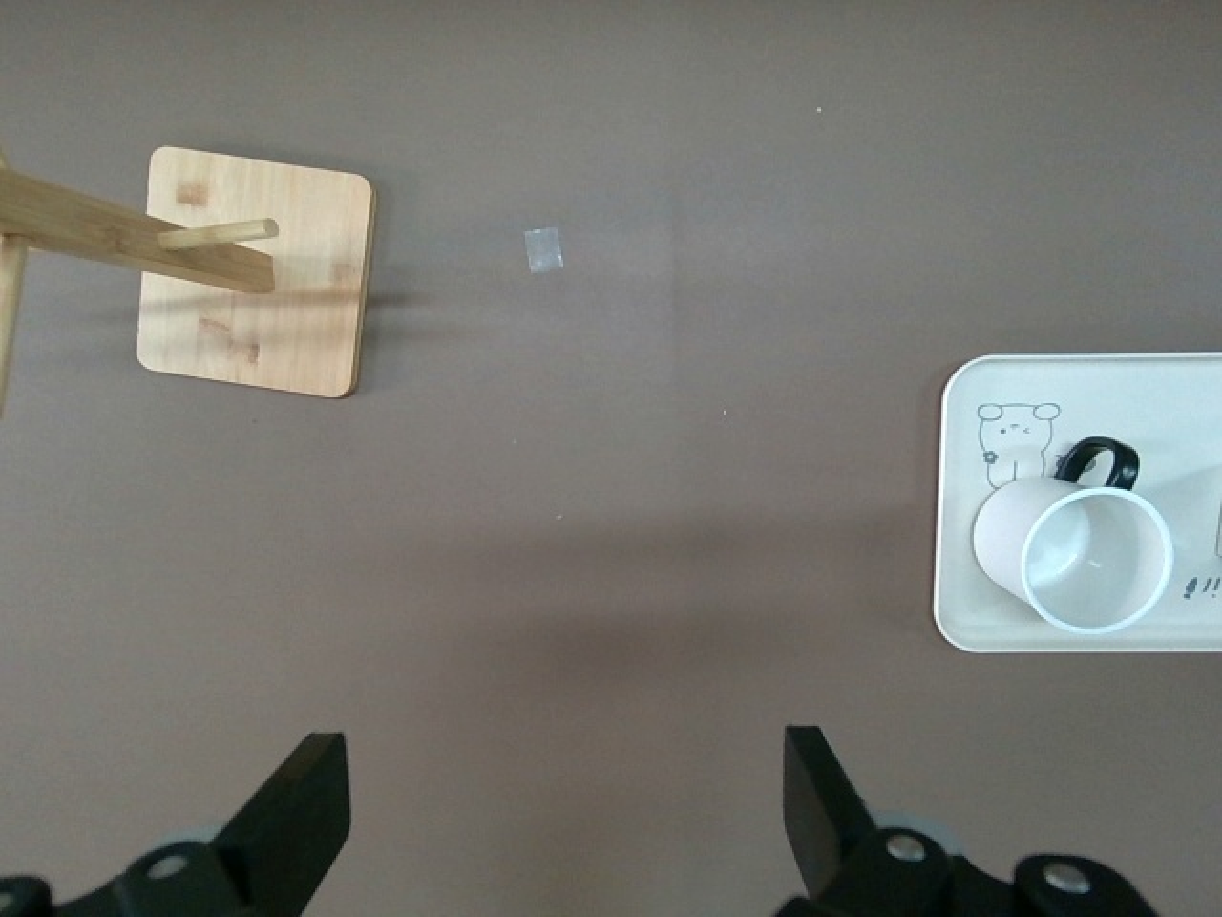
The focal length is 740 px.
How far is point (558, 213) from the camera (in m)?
0.527
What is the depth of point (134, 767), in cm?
58.6
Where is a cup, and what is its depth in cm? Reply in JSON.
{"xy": [1079, 553], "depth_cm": 54.6}
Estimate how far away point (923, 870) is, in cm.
9.9
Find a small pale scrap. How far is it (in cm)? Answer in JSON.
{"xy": [545, 256], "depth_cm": 53.1}
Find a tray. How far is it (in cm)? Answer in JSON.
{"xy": [1156, 402], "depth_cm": 52.8}
